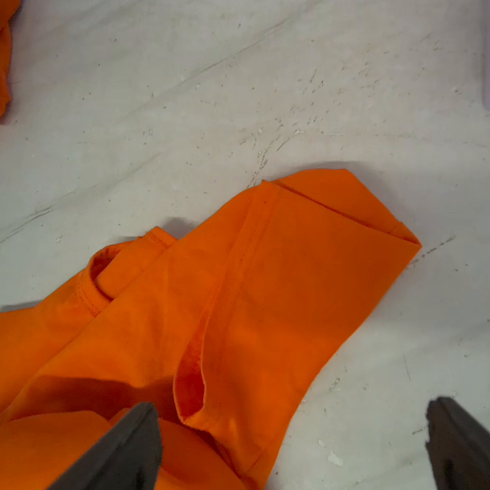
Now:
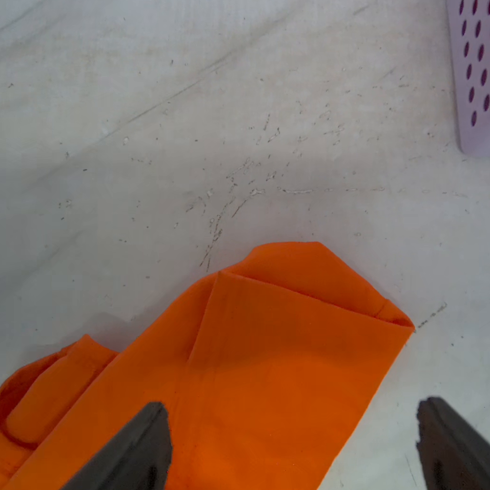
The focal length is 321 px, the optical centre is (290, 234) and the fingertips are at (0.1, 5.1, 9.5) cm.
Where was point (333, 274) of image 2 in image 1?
[356, 196]
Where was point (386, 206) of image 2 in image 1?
[410, 150]
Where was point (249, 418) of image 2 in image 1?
[275, 301]
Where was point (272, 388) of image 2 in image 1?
[296, 279]
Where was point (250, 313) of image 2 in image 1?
[283, 217]
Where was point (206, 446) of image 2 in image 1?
[239, 316]
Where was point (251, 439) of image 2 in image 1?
[275, 317]
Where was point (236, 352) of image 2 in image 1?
[269, 247]
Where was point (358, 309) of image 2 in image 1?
[374, 226]
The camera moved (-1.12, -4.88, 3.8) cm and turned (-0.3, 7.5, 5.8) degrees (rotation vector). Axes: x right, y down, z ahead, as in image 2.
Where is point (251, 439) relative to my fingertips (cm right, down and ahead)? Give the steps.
In image 1: (275, 317)
Lens distortion: small
Corrected for the turn = (275, 317) rotated by (0.3, -7.5, -5.8) degrees = (241, 320)
Disparity in y = 320 − 439 = -119 px
Pixels from centre = 320 − 234 = 86 px
Depth = (focal length × move down − pixels from centre × move ahead) / disparity = (321 × (-4.88) − 86 × 3.8) / (-119) = (-1566.48 − 326.8) / (-119) = -1893.28 / (-119) = 15.9 cm
Right of the camera ≈ -2.0 cm
Down from the camera ≈ 9.5 cm
Offset = (right, down, depth) − fingertips = (-2.0, 9.5, 15.9) − (0.1, 5.1, 9.5) = (-2.1, 4.4, 6.4) cm
Between the fingers? no
